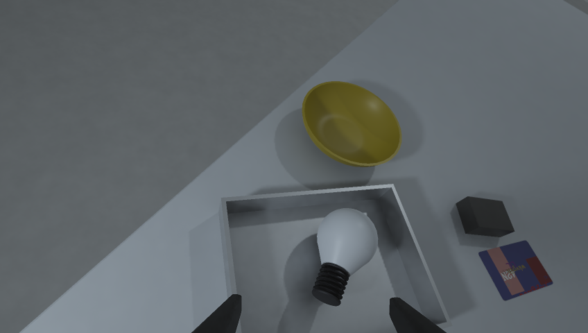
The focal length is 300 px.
To center the surface at (427, 127) on the tool axis, the gripper moves one hundred eighty-four millimetres right and one hundred one millimetres up.
The side offset from the fingertips to the surface at (394, 223) works out to ninety-six millimetres right.
The up/down move of the end effector in its own frame that lines it up with the bowl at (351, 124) is one hundred two millimetres up.
The distance from the fingertips to the bulb is one hundred thirteen millimetres.
